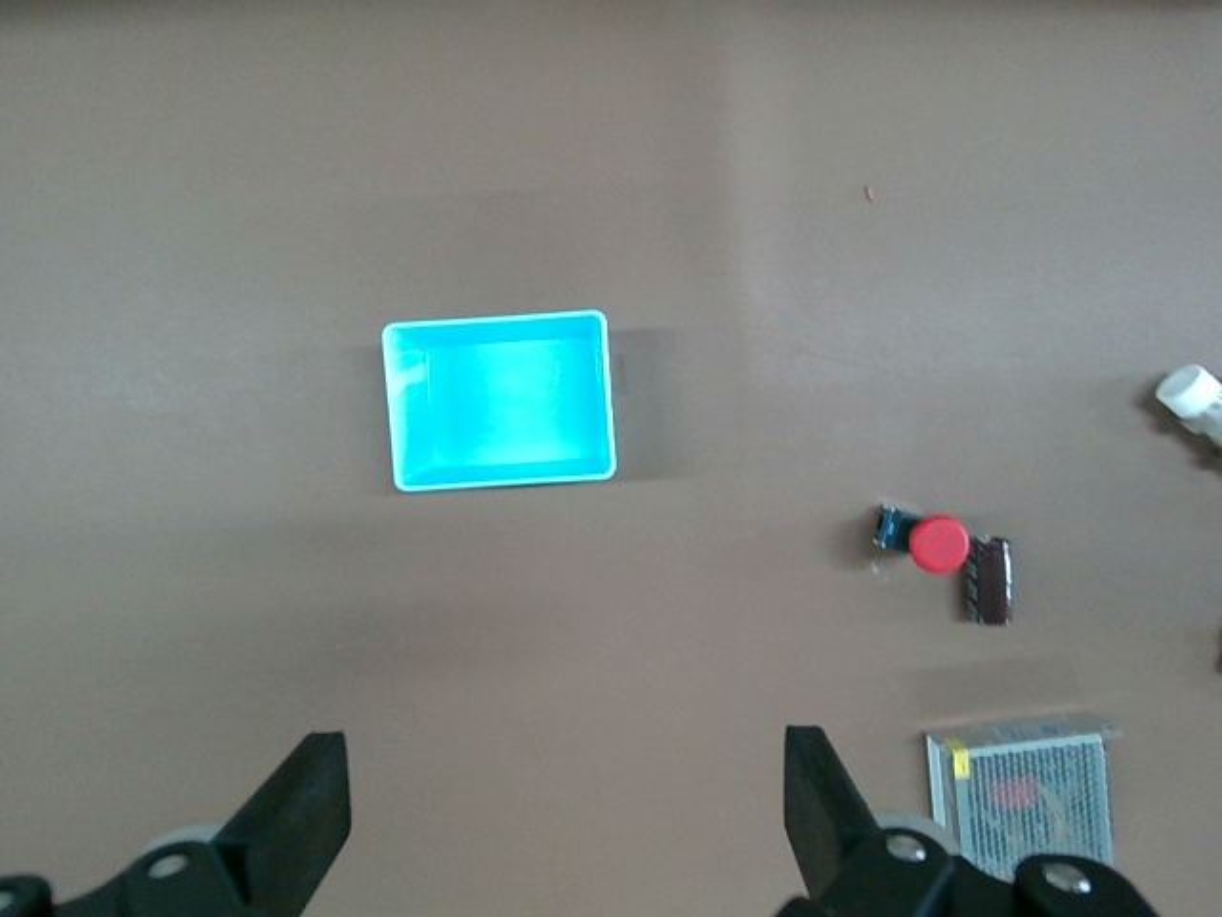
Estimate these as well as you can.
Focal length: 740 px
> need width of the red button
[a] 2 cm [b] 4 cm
[b] 4 cm
